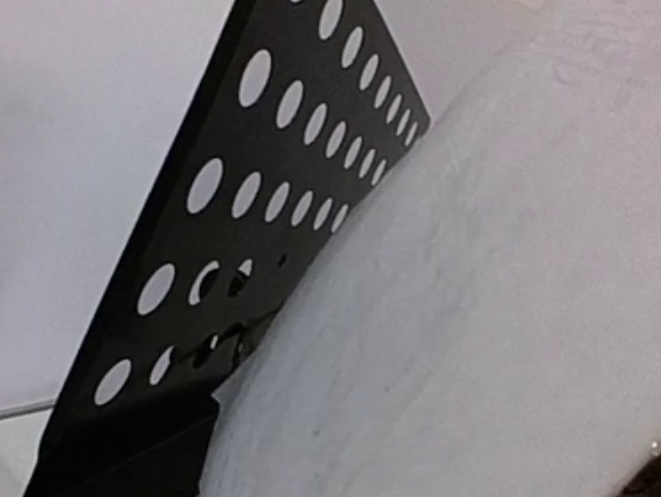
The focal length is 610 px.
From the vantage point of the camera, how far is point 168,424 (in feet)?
1.04

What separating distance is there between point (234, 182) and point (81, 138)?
0.62 metres

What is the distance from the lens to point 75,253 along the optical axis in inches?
34.42

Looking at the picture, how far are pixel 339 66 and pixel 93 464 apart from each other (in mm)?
221

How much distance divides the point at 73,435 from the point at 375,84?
251 mm

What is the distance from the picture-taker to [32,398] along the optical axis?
94.5cm

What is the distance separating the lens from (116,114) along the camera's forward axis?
80.5cm

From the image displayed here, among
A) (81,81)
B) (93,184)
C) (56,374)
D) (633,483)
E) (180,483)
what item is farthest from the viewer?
(56,374)

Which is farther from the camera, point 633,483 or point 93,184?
point 93,184

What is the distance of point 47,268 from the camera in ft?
2.73

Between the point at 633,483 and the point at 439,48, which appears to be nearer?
the point at 633,483

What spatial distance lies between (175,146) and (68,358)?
922mm

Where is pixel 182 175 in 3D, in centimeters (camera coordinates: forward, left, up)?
(19.8, 4.9, 2.5)

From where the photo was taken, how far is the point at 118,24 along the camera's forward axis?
2.367 ft

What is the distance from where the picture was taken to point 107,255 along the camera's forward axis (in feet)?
3.10

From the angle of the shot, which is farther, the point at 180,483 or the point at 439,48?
the point at 439,48

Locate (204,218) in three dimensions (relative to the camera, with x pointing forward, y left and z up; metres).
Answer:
(0.229, 0.048, 0.012)

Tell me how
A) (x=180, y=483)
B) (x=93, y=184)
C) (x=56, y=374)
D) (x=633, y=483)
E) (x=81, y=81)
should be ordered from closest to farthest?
(x=633, y=483)
(x=180, y=483)
(x=81, y=81)
(x=93, y=184)
(x=56, y=374)

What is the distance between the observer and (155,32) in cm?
78.8

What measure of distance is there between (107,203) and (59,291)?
159mm

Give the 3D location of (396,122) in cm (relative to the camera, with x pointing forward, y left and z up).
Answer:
(43.7, -4.9, 9.2)

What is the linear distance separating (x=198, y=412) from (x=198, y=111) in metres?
0.22

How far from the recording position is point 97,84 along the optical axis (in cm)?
74.2
